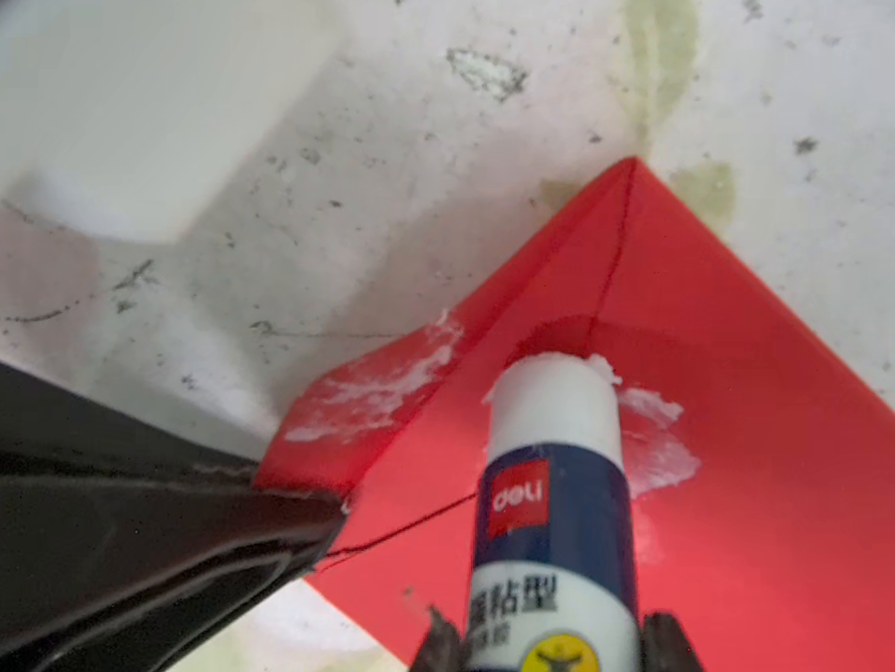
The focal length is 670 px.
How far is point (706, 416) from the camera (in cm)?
13.0
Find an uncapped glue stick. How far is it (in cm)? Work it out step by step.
Location: (553, 520)
Opposite edges: (466, 620), (638, 620)
Span in the image = 638 − 466 = 172 px
Actual span ≈ 2.3 cm
Distance = focal length × actual span ÷ span in the image = 670 × 2.3 ÷ 172 = 9.0 cm
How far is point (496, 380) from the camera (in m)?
0.126
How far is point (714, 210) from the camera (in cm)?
12.2
